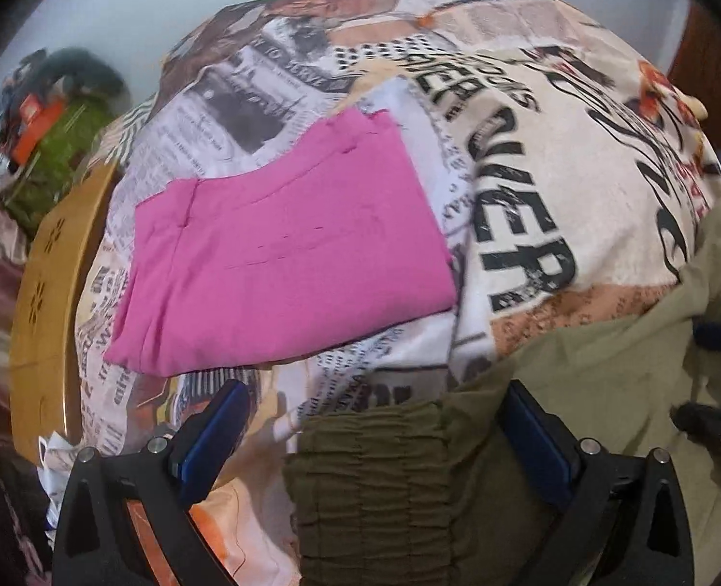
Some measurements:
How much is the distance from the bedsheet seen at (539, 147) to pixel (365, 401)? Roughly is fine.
Around 0.16 m.
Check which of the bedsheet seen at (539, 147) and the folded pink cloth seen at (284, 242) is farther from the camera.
The farther one is the folded pink cloth.
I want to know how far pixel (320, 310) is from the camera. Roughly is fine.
0.15 m, roughly.
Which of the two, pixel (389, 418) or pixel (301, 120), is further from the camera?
The farther one is pixel (301, 120).
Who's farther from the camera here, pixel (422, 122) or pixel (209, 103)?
pixel (209, 103)
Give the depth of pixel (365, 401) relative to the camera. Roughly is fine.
Its depth is about 0.13 m.
